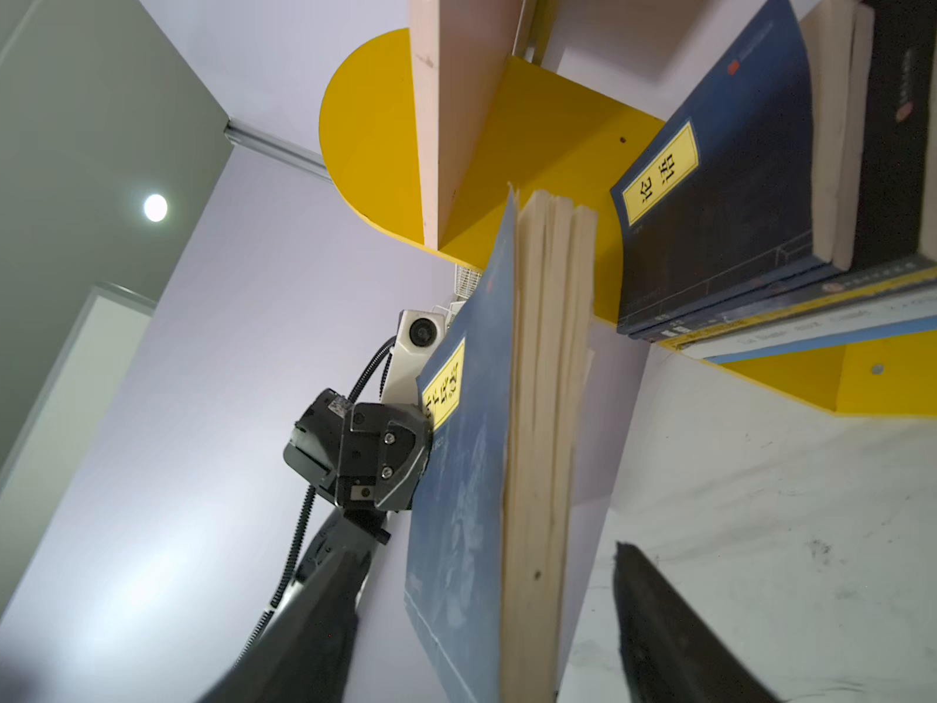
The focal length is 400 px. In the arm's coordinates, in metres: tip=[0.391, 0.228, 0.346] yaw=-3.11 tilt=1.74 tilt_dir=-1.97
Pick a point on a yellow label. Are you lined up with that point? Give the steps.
Yellow label: at (673, 164)
Going straight down, the gripper lands: right of the image
Error right in the image ≈ 0.206 m (as if seen from straight overhead; perspective puts the point's pixel left of the landing spot)
Error up in the image ≈ 0.186 m
Image right, in the arm's axes = (cos(yaw), sin(yaw)) = (cos(-3.11), sin(-3.11)) = (-1.000, -0.032)
Image up, in the arm's axes = (-sin(yaw), cos(yaw)) = (0.032, -1.000)
Move = error right × image right + error up × image up = 0.206 × (-1.000, -0.032) + 0.186 × (0.032, -1.000) = (-0.200, -0.193) m
New position = tip + move = (0.391, 0.228) + (-0.200, -0.193) = (0.191, 0.035) m
Distance to move = √((-0.200)² + (-0.193)²) = 0.278 m
Lined up (within 0.02 m)? 0.278 ≥ 0.02, so no
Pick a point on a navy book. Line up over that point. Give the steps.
Navy book: at (712, 198)
Going straight down, the gripper lands: right of the image
Error right in the image ≈ 0.175 m (as if seen from straight overhead; perspective puts the point's pixel left of the landing spot)
Error up in the image ≈ 0.145 m
Image right, in the arm's axes = (cos(yaw), sin(yaw)) = (cos(-3.11), sin(-3.11)) = (-1.000, -0.032)
Image up, in the arm's axes = (-sin(yaw), cos(yaw)) = (0.032, -1.000)
Move = error right × image right + error up × image up = 0.175 × (-1.000, -0.032) + 0.145 × (0.032, -1.000) = (-0.170, -0.151) m
New position = tip + move = (0.391, 0.228) + (-0.170, -0.151) = (0.221, 0.077) m
Distance to move = √((-0.170)² + (-0.151)²) = 0.227 m
Lined up before the move (within 0.02 m)? 0.227 ≥ 0.02, so no
